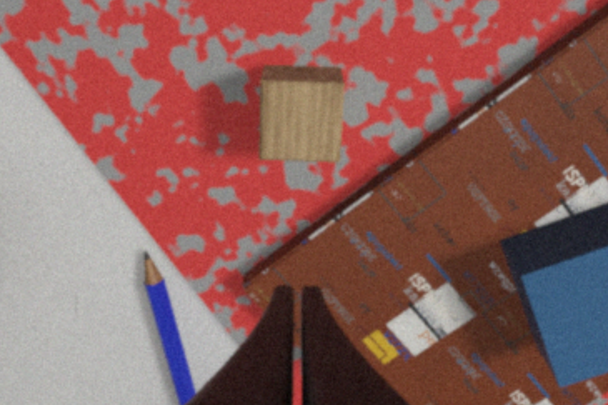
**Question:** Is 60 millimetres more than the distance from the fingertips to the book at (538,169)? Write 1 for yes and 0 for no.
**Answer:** 0

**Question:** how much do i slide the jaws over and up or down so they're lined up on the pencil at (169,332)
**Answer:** It needs 49 millimetres left and 94 millimetres down.

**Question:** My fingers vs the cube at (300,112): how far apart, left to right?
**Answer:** For the cube at (300,112): 1 millimetre right.

